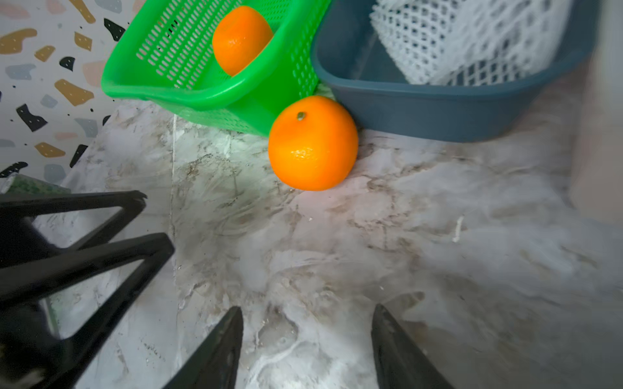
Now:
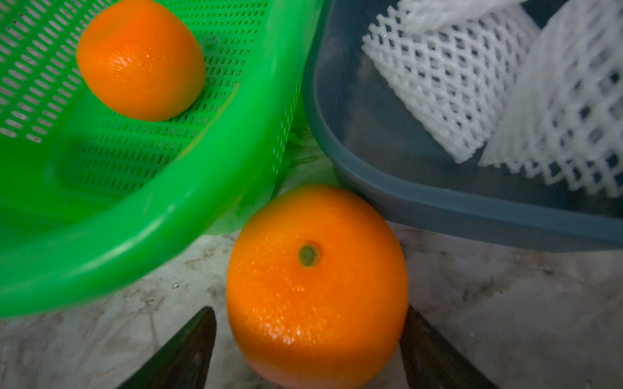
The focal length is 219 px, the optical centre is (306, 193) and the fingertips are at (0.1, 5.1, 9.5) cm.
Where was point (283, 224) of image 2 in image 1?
[294, 110]
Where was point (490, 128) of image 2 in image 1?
[437, 68]
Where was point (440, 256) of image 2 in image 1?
[394, 150]
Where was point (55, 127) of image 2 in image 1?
[197, 83]
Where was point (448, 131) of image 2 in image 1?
[411, 71]
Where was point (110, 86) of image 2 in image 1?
[225, 56]
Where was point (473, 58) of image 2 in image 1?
[432, 21]
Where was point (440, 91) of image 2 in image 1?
[408, 45]
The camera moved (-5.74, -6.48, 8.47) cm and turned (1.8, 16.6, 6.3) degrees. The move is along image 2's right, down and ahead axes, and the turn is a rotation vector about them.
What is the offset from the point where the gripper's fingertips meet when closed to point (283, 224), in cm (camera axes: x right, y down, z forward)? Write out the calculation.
Same point in image 1: (294, 110)
Lens distortion: small, but non-square pixels can throw off triangulation
Estimated depth ≈ 8.3 cm
Right of the camera = (x − centre x) × depth / focal length = (283 − 306) × 8.3 / 219 = -0.9 cm
Down from the camera = (y − centre y) × depth / focal length = (224 − 193) × 8.3 / 219 = 1.2 cm
From the fingertips = (right, down, depth) − fingertips = (-0.9, 1.2, 8.3) − (0.1, 5.1, 9.5) = (-1.0, -3.9, -1.2) cm
Between the fingers? no
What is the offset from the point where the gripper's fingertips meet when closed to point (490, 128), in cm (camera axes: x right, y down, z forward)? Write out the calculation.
Same point in image 1: (437, 68)
Lens distortion: small
Without the rotation = (437, 68) rotated by (-1.8, -16.6, -6.3) degrees = (349, 81)
Shift in x = 349 − 490 = -141 px
Pixels from centre = 349 − 306 = 43 px
Depth = (focal length × move right − pixels from centre × move ahead) / shift = (219 × (-5.74) − 43 × 8.47) / (-141) = (-1257.06 − 364.21) / (-141) = -1621.27 / (-141) = 11.5 cm
Right of the camera ≈ 9.7 cm
Down from the camera ≈ -3.2 cm
From the fingertips = (right, down, depth) − fingertips = (9.7, -3.2, 11.5) − (0.1, 5.1, 9.5) = (9.6, -8.3, 2.0) cm
Between the fingers? no
